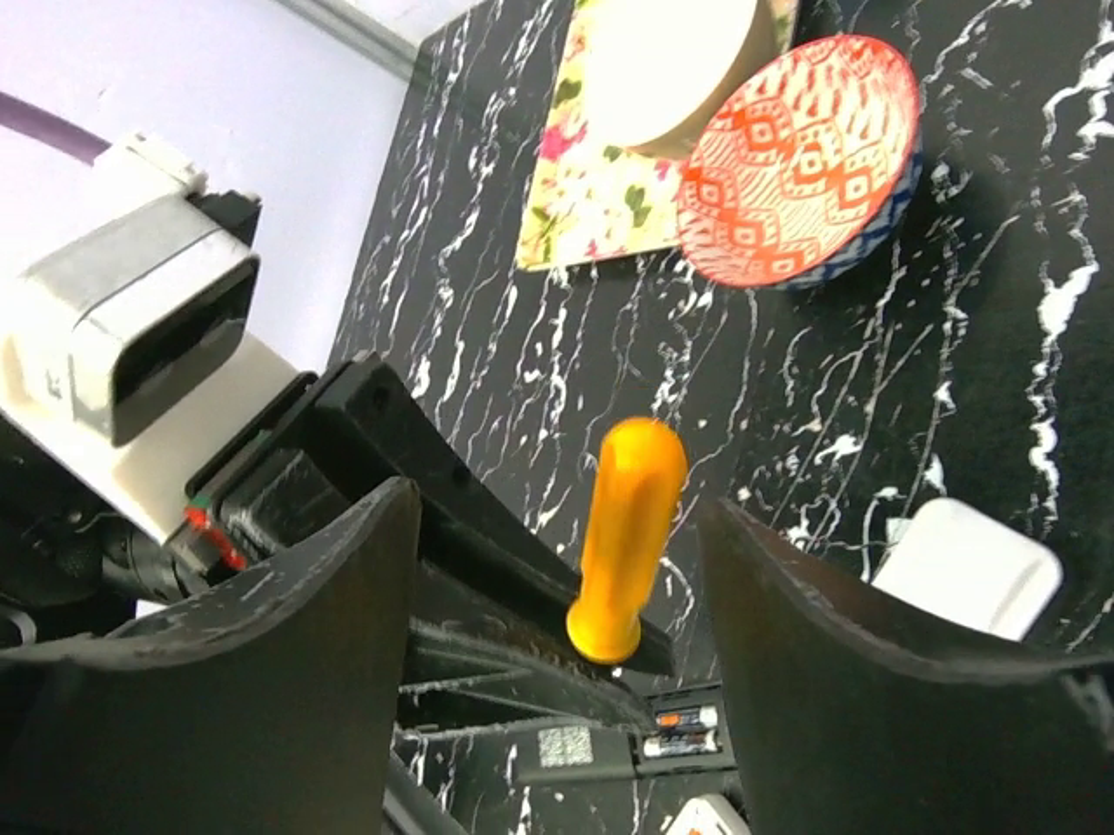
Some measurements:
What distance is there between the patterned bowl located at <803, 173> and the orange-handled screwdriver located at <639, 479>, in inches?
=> approximately 10.9 in
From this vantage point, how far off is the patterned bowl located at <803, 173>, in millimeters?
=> approximately 345 mm
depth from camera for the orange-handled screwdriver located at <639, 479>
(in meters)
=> approximately 0.130 m
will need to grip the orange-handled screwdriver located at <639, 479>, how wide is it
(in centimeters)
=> approximately 1.6 cm
